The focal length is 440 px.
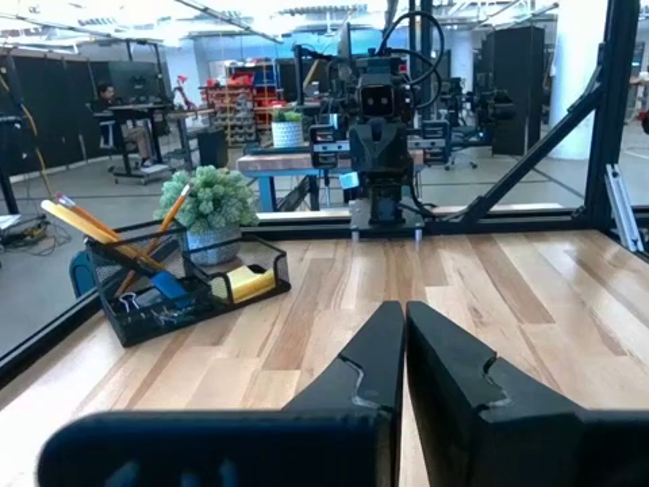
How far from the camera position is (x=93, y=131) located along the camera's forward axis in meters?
4.88

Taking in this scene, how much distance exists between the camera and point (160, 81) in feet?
15.20

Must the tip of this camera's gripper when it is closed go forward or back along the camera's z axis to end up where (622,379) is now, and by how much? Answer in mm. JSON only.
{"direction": "forward", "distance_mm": 250}

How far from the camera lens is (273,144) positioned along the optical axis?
204.7 cm

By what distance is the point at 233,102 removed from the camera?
444.2 cm

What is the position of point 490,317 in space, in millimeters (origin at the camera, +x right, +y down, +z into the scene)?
(188, 84, 480)

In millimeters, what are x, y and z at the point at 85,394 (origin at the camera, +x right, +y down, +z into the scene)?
(-217, 138, 422)

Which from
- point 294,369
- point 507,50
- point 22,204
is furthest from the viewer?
point 22,204

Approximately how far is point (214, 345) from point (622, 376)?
0.40m

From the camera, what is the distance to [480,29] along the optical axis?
12.773 ft

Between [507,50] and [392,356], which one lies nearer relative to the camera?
[392,356]

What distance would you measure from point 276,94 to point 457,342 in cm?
457.8

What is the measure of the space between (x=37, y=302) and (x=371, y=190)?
2.69 m

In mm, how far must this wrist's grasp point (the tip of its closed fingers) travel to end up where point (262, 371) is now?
346

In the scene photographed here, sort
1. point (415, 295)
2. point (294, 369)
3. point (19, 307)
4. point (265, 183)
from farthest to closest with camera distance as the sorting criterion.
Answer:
point (19, 307) → point (265, 183) → point (415, 295) → point (294, 369)

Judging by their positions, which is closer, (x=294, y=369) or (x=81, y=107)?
(x=294, y=369)

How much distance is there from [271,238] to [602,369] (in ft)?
1.86

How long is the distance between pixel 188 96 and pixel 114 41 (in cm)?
81.4

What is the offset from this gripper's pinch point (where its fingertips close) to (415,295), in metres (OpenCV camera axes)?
(0.095, 0.046, 0.441)

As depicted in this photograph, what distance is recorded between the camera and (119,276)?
0.54 m

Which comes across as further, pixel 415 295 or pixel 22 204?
pixel 22 204

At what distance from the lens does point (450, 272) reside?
60.3 cm

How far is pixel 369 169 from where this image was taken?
70.9 centimetres

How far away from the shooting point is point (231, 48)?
14.665ft

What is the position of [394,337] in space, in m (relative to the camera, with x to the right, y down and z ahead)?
(0.013, 0.017, 0.081)

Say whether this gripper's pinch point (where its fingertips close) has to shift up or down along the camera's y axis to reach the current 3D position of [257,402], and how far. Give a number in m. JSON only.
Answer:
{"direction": "down", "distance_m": 0.117}

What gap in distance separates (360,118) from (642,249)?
470 mm
